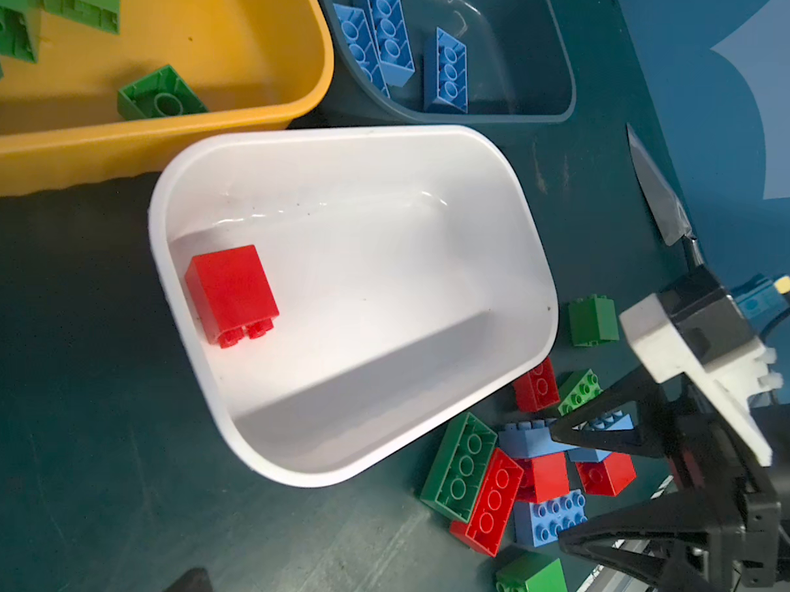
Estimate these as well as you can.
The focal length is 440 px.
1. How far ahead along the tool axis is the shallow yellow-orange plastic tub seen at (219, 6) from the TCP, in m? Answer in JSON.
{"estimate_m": 0.270}
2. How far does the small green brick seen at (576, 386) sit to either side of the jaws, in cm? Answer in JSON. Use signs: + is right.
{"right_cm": 13.1}
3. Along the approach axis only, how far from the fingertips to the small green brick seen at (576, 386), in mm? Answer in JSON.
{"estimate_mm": 268}
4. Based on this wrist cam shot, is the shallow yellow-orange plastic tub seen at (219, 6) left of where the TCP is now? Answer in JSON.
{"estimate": true}
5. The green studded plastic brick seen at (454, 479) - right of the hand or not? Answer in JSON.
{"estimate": true}
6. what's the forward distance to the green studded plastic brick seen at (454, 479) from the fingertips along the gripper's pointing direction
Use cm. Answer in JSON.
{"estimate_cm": 16.5}
